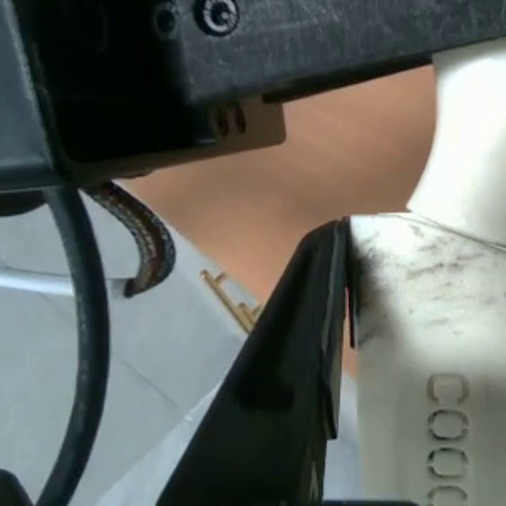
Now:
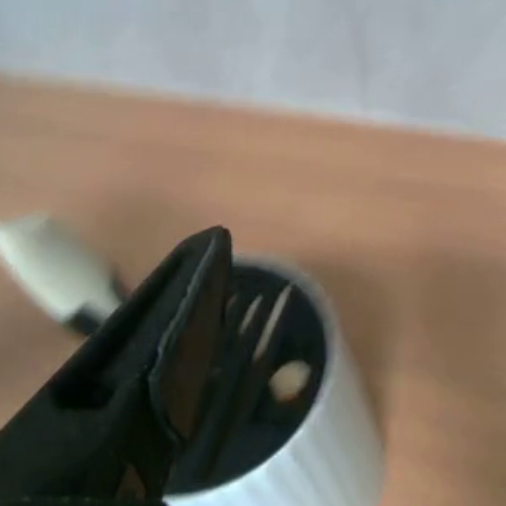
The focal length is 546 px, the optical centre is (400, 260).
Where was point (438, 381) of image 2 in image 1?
out of view
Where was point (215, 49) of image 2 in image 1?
out of view
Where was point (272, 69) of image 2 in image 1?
out of view
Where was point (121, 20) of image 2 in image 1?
out of view
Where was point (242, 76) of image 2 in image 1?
out of view
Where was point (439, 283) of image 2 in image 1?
out of view
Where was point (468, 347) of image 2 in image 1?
out of view
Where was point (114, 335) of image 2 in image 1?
on the gripper
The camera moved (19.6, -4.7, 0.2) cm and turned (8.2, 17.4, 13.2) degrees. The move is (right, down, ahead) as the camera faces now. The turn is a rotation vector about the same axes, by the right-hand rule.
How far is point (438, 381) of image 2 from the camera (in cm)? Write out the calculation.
Same point in image 1: out of view, so can't triangulate
Depth by eye ≈ 51.2 cm
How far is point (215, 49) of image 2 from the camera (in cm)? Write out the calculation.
Same point in image 1: out of view, so can't triangulate
Depth by eye ≈ 74.6 cm
